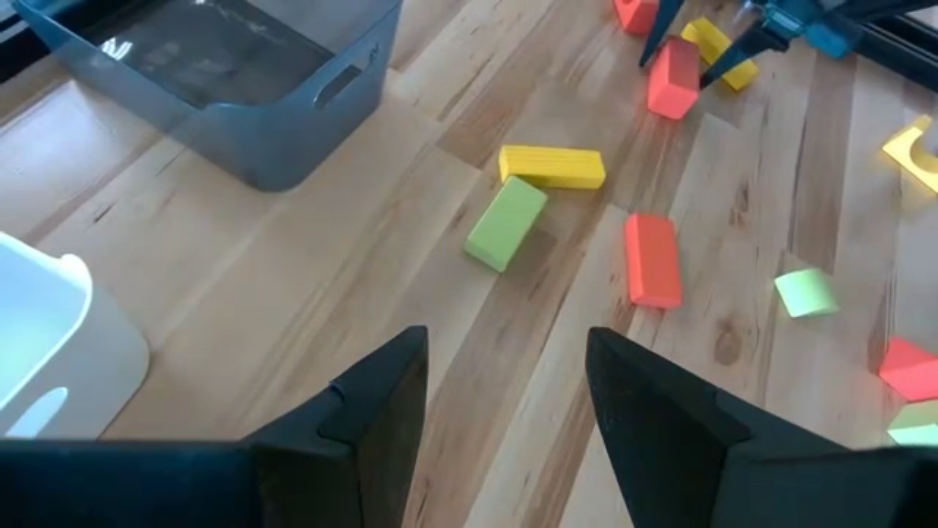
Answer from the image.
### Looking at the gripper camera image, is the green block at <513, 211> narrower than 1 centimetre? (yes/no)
No

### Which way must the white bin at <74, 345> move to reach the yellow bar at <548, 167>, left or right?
Right

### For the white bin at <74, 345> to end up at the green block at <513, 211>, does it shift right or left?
Right

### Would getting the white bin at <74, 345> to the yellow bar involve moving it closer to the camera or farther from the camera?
Farther

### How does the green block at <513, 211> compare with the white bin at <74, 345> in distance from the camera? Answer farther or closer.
Farther

